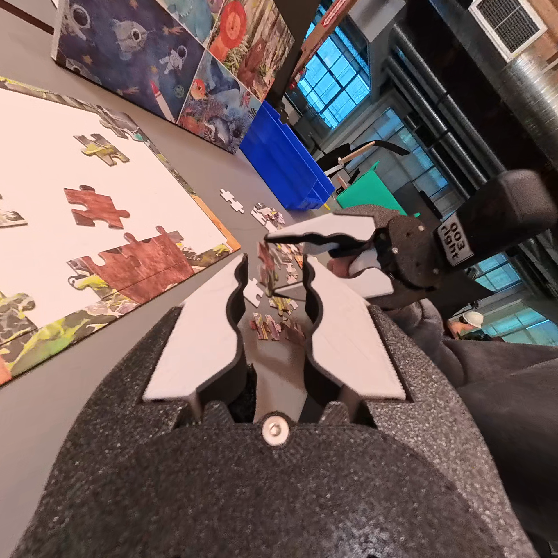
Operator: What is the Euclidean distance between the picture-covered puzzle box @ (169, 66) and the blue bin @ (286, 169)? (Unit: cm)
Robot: 27.2cm
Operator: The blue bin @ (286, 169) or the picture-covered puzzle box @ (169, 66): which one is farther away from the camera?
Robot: the blue bin
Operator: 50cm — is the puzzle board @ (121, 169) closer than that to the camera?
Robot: yes
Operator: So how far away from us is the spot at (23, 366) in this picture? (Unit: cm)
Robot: 11.0cm
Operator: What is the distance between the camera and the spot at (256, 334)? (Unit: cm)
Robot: 24.2cm
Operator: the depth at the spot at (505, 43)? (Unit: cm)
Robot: 237.5cm
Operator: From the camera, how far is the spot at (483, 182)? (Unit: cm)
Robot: 444.0cm
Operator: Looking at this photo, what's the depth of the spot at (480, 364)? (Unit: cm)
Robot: 33.5cm
